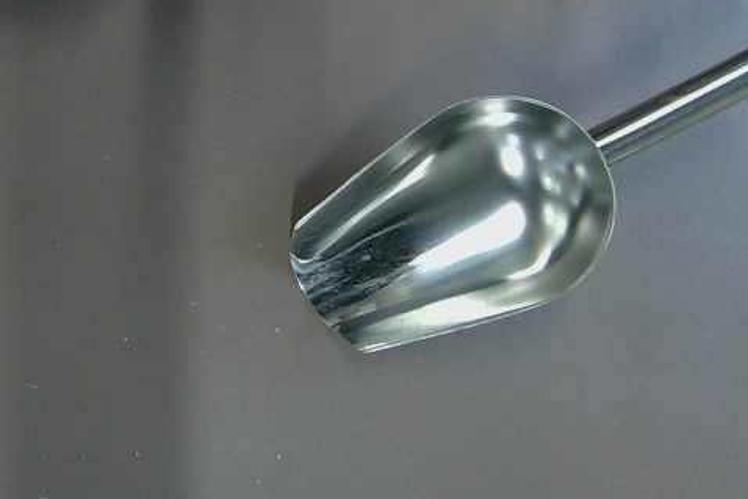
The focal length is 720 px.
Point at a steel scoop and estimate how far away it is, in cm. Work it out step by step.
Location: (479, 218)
Edges: (518, 98), (572, 286)
Size in the image = √((572 − 518)² + (286 − 98)²) = 196 px
True size ≈ 8.7 cm
Distance from the camera = focal length × true size / size in the image = 720 × 8.7 / 196 = 32.0 cm
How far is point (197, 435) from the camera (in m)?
0.359
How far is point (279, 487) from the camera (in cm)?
36.0
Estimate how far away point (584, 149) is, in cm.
31.5
